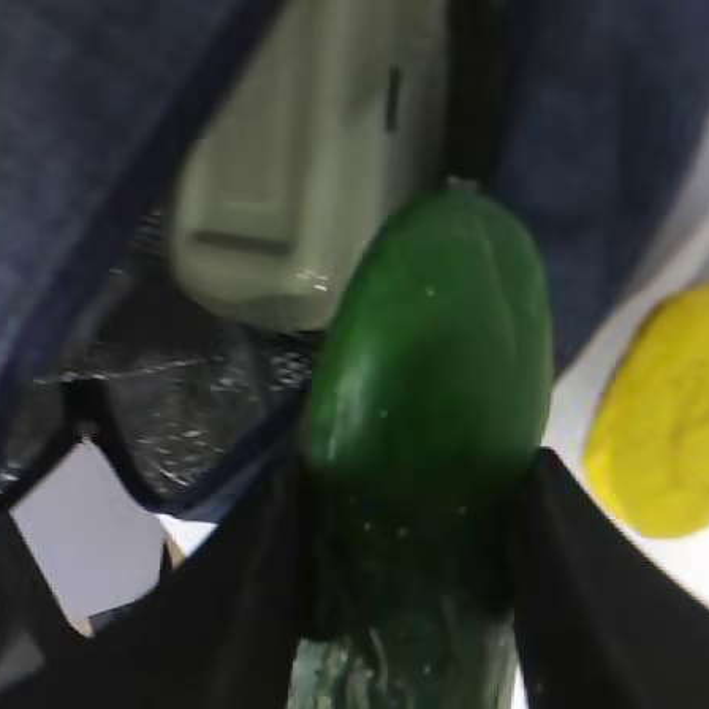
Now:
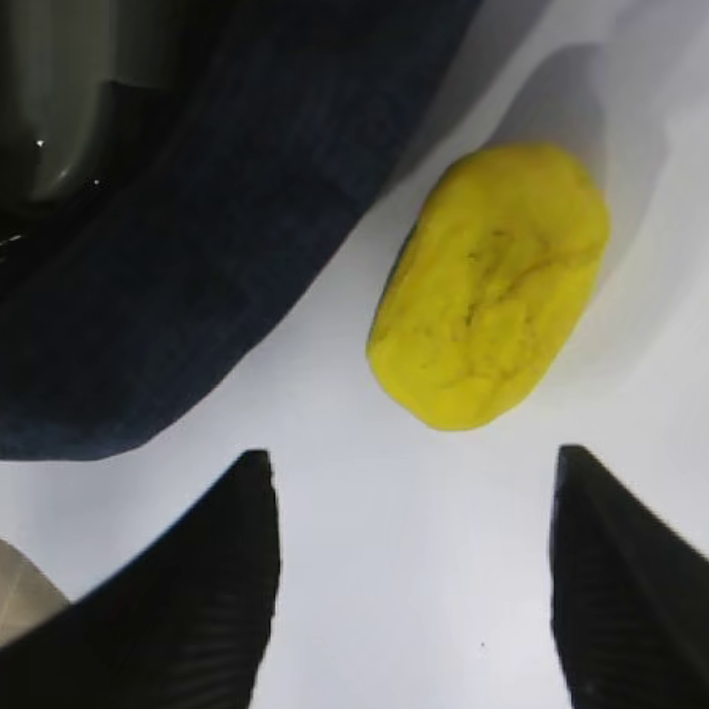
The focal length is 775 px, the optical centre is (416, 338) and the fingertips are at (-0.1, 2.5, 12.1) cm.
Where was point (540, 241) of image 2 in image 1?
out of view
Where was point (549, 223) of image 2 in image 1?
out of view
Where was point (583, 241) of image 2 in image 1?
out of view
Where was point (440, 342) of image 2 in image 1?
[648, 457]
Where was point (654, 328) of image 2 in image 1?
out of view
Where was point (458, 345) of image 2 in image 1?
[664, 461]
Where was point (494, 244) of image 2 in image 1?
[696, 372]
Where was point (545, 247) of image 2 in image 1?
out of view
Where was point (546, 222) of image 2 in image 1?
out of view
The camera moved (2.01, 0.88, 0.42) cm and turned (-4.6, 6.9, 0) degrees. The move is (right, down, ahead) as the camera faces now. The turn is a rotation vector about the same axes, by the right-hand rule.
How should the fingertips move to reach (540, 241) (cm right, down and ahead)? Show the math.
Same point in image 1: out of view, so can't triangulate
Depth ~ 19.0 cm
Right of the camera = (x - centre x) * depth / focal length = (540 - 416) * 19.0 / 775 = 3.0 cm
Down from the camera = (y - centre y) * depth / focal length = (241 - 338) * 19.0 / 775 = -2.4 cm
Offset = (right, down, depth) - fingertips = (3.0, -2.4, 19.0) - (-0.1, 2.5, 12.1) = (3.1, -4.9, 6.9) cm
Is that point where the fingertips would close? no
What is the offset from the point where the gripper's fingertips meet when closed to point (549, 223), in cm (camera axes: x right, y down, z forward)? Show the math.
Same point in image 1: out of view, so can't triangulate
Depth ~ 19.0 cm
Right of the camera = (x - centre x) * depth / focal length = (549 - 416) * 19.0 / 775 = 3.3 cm
Down from the camera = (y - centre y) * depth / focal length = (223 - 338) * 19.0 / 775 = -2.8 cm
Offset = (right, down, depth) - fingertips = (3.3, -2.8, 19.0) - (-0.1, 2.5, 12.1) = (3.4, -5.3, 6.9) cm
Is that point where the fingertips would close? no
